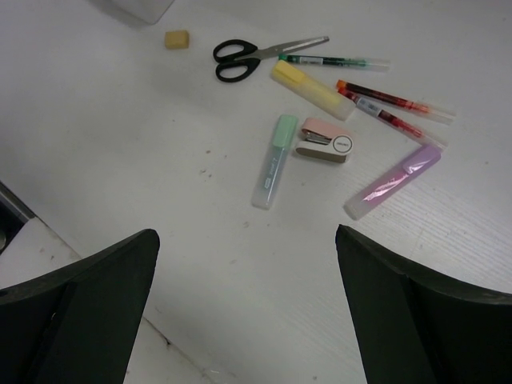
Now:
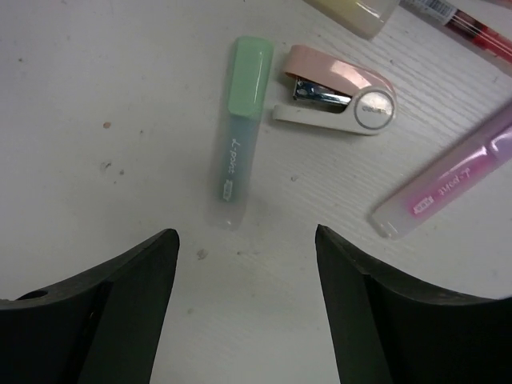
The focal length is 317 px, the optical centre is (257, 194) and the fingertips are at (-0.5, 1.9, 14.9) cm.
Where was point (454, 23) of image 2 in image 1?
[381, 114]
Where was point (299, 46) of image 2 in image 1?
[309, 118]
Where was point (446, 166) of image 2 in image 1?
[384, 178]
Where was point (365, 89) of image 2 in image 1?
[338, 135]
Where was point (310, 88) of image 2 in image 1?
[313, 136]
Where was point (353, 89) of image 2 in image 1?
[333, 135]
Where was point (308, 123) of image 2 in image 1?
[311, 149]
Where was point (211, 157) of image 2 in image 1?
[260, 169]
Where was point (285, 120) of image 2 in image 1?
[300, 148]
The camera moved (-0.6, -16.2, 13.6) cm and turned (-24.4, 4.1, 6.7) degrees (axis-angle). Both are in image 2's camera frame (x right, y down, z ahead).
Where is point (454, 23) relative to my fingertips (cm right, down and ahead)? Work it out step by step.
Match in image 1: (381, 114)
Lens distortion: small
With the camera's turn undone = (381, 114) rotated by (24.4, -4.1, -6.7) degrees = (361, -71)
Shift in y = -71 - 23 = -94 px
Pixels from centre = -71 - 194 = -265 px
Depth = (focal length * move down - pixels from centre * move ahead) / shift = (317 * (-16.2) - (-265) * 13.6) / (-94) = (-5135.4 - (-3604)) / (-94) = -1531.4 / (-94) = 16.3 cm
Right of the camera: about 10.2 cm
Down from the camera: about -8.9 cm
From the fingertips = (right, down, depth) - fingertips = (10.2, -8.9, 16.3) - (-0.5, 1.9, 14.9) = (10.7, -10.8, 1.4) cm
Between the fingers? no
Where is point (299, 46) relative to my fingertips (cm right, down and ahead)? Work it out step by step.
Match in image 1: (309, 118)
Lens distortion: small
With the camera's turn undone = (309, 118) rotated by (24.4, -4.1, -6.7) degrees = (275, -57)
Shift in y = -57 - 46 = -103 px
Pixels from centre = -57 - 194 = -251 px
Depth = (focal length * move down - pixels from centre * move ahead) / shift = (317 * (-16.2) - (-251) * 13.6) / (-103) = (-5135.4 - (-3413.6)) / (-103) = -1721.8 / (-103) = 16.7 cm
Right of the camera = (x - centre x) * depth / focal length = (299 - 257) * 16.7 / 317 = 2.2 cm
Down from the camera = (y - centre y) * depth / focal length = (46 - 194) * 16.7 / 317 = -7.8 cm
From the fingertips = (right, down, depth) - fingertips = (2.2, -7.8, 16.7) - (-0.5, 1.9, 14.9) = (2.7, -9.7, 1.8) cm
Between the fingers? no
